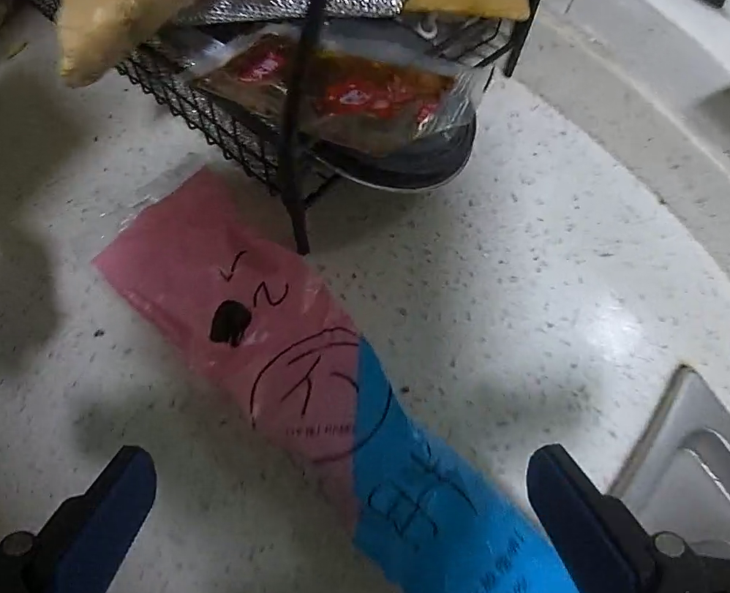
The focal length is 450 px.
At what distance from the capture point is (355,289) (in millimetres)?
139

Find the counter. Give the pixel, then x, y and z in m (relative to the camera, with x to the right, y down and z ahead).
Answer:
[521, 289], at (0.053, -0.003, 0.143)

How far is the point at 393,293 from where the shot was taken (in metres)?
0.140

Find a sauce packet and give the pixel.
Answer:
(339,99)

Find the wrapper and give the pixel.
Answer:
(339, 420)

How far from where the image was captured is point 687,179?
157 millimetres

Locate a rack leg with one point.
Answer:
(298,230)

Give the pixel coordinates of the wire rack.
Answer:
(221, 128)

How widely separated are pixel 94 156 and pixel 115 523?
0.142 m

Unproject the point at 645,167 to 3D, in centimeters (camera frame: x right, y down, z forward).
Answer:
(12.6, -5.9, 16.6)

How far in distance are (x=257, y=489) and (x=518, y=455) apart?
78mm

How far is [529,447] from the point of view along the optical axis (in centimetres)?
12.6

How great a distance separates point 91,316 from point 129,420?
0.038 meters

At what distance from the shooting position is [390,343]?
0.440ft

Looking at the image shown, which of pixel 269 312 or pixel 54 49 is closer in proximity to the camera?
pixel 269 312

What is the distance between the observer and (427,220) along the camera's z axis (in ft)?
0.491

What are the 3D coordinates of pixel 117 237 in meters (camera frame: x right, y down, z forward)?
(-0.086, -0.022, 0.139)

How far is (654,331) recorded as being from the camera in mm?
143

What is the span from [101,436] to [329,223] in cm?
10.1

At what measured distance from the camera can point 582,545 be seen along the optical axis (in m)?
0.073

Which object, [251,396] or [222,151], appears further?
[222,151]
